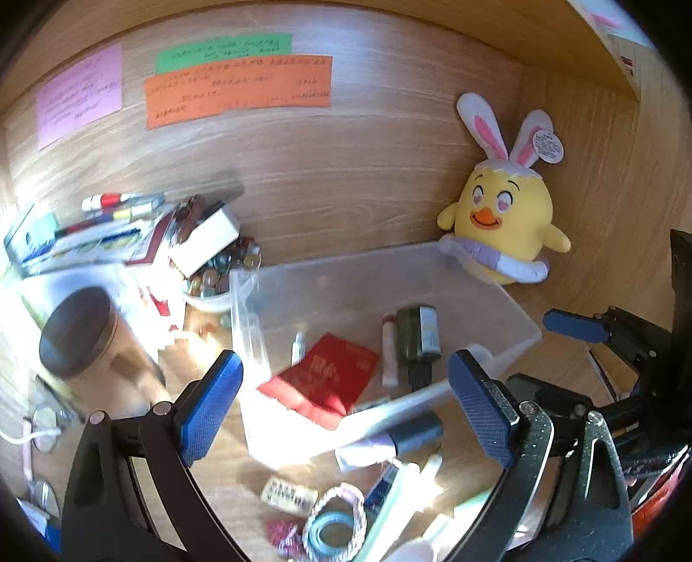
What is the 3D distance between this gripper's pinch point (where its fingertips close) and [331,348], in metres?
0.096

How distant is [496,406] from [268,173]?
0.308 metres

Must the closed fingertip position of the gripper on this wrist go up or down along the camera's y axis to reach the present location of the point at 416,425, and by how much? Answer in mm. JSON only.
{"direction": "down", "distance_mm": 82}

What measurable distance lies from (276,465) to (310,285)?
17.7 centimetres

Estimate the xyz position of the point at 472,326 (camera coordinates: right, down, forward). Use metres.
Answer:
(0.151, 0.055, 0.290)

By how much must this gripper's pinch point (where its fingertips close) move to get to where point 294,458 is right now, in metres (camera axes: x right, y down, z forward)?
(-0.042, 0.111, 0.050)

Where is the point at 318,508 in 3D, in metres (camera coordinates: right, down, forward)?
(-0.021, 0.169, 0.142)

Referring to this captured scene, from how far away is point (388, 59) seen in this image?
0.232 meters

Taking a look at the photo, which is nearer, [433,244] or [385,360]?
[385,360]

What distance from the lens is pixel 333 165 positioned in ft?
1.013

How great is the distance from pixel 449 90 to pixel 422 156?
109mm

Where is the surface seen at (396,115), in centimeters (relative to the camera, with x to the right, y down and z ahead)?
(6.4, -21.0, 28.7)

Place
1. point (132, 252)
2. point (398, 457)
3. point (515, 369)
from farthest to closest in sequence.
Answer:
point (515, 369)
point (398, 457)
point (132, 252)

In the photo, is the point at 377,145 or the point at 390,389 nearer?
the point at 390,389

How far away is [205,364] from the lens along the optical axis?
23.9 cm

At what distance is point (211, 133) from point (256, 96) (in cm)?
6.4

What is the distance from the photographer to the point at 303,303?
0.936 ft

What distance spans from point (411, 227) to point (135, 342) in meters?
0.400

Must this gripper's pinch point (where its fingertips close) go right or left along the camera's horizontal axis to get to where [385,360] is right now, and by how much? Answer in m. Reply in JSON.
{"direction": "right", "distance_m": 0.038}

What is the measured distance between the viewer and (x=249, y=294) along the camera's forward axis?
0.828 feet

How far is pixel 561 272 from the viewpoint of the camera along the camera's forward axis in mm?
314

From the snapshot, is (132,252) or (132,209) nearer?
(132,252)

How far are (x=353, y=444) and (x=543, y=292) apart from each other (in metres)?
0.382

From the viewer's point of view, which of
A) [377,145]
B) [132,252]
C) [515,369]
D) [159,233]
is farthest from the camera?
[377,145]

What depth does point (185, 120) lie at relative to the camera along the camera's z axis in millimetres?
209

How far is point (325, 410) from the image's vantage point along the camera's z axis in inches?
5.50

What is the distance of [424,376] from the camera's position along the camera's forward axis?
226mm
